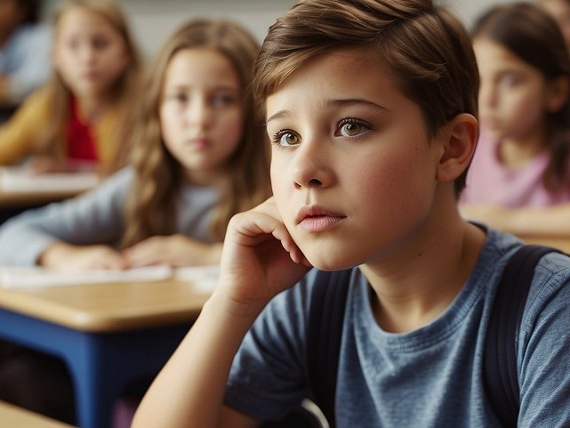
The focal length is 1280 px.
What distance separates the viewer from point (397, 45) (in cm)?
117

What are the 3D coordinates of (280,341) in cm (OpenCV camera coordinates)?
(0, 13, 134)

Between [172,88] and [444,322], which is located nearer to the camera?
[444,322]

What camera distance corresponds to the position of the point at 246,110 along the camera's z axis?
245 cm

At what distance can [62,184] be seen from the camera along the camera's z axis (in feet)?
10.3

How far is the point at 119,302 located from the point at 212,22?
70 centimetres

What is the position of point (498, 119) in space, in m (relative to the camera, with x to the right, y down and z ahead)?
(0.43, -0.19, 2.59)

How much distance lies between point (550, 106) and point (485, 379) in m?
1.48

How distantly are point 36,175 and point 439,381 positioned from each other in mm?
2165

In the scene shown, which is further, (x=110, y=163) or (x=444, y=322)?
(x=110, y=163)

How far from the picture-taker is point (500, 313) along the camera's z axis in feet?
3.93

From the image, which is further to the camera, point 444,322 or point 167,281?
point 167,281

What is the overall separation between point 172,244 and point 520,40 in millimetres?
812

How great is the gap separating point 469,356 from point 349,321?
151 mm

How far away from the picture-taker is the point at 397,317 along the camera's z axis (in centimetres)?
128

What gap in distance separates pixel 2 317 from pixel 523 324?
121 centimetres

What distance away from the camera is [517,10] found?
2.56 m

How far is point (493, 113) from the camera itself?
8.48ft

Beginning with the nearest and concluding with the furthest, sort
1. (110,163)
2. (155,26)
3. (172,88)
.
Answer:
(172,88)
(110,163)
(155,26)

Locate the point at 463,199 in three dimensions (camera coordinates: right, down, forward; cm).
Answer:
(38, -3, 271)

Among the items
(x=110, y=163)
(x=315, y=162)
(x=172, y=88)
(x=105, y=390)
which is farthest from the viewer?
(x=110, y=163)

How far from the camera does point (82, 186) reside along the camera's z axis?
3.14 meters

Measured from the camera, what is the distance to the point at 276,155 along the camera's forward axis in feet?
3.88
